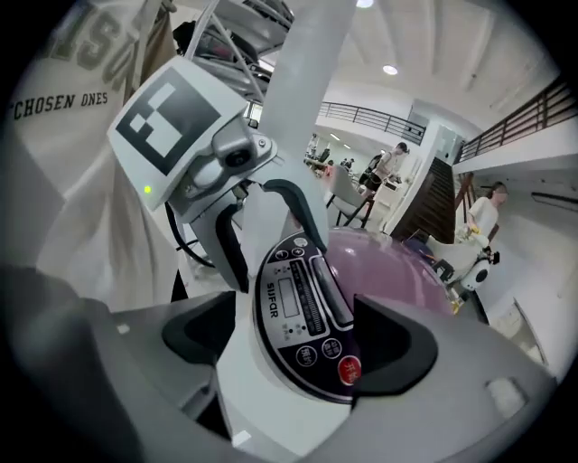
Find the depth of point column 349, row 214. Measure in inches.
Approximately 48 inches.
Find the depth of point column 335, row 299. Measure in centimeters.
I'd estimate 11 centimeters.
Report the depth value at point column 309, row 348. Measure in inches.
The camera is 3 inches from point column 309, row 348.
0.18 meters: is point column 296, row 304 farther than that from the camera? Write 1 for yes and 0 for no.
0
